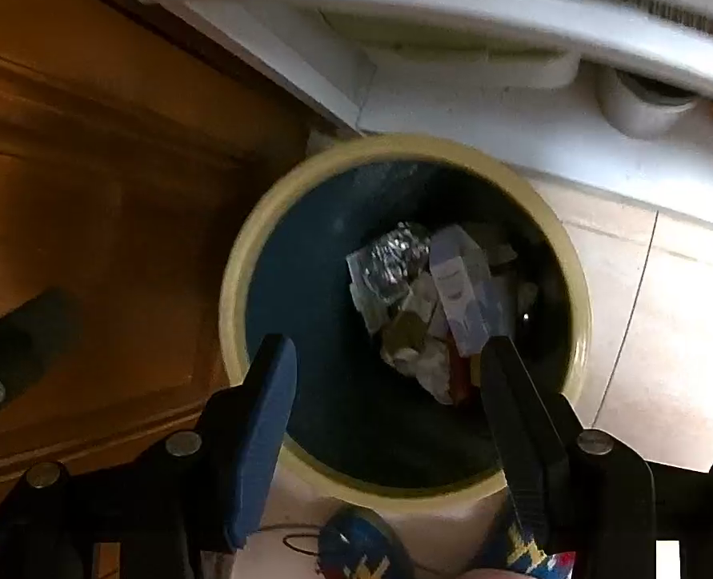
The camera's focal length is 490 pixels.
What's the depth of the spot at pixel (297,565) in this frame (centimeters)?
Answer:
Depth: 61.7 cm.
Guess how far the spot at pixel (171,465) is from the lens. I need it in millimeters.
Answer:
Around 74 mm.
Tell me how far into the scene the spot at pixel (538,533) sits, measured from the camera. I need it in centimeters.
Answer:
Its depth is about 7.0 cm.
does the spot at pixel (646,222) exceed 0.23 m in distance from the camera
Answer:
Yep
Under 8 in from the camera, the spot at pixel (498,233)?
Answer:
Nope
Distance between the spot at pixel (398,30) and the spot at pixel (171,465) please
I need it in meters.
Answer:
I get 0.265 m.
